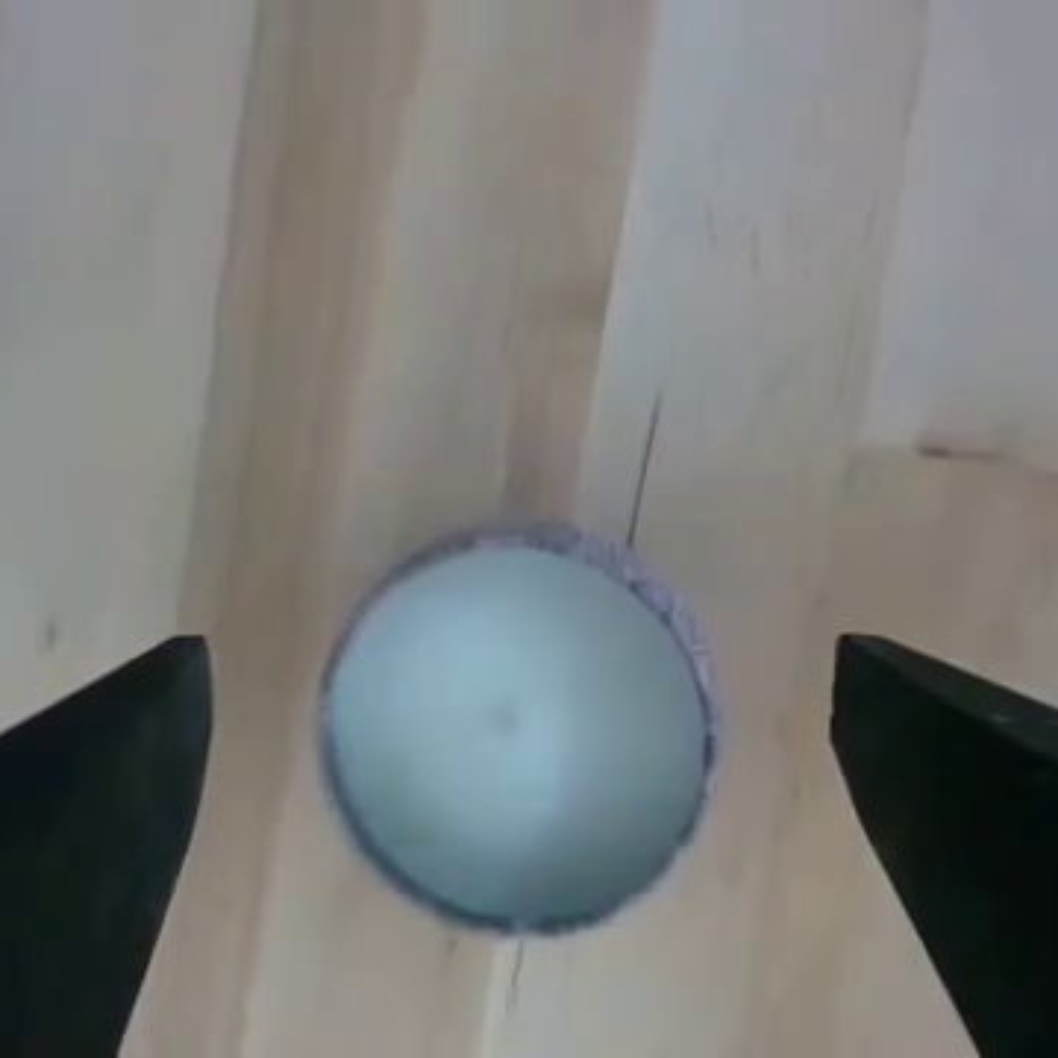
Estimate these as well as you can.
(1) Compared to 2 cm, is the candle tin seen at (518, 768) wider?
Solution: Yep.
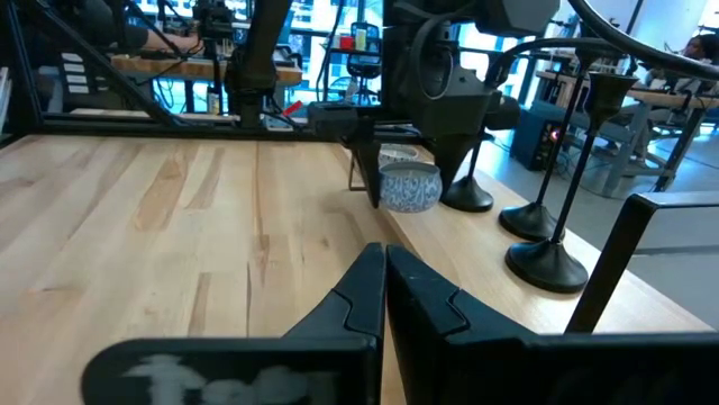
(2) Compared to 4 cm, is the blue-patterned round candle cup seen at (407, 185) wider?
Solution: Yep.
